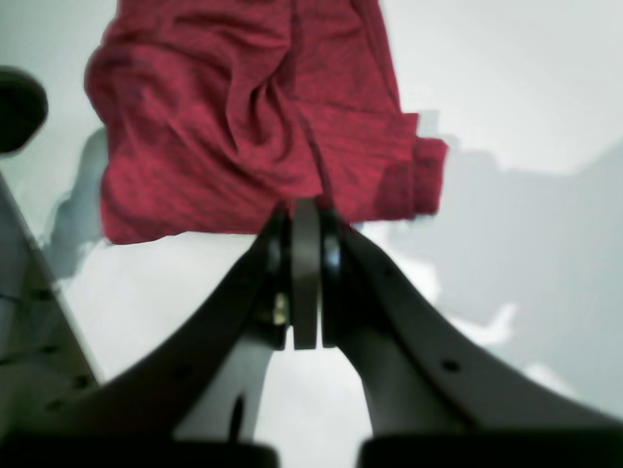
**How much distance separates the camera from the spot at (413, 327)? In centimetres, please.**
6.5 cm

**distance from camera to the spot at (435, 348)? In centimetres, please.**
6.0 cm

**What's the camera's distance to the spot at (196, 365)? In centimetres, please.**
5.7 cm

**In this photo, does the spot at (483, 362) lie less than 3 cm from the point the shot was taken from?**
no

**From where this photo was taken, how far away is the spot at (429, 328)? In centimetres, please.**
6.5 cm

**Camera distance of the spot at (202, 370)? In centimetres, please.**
5.6 cm

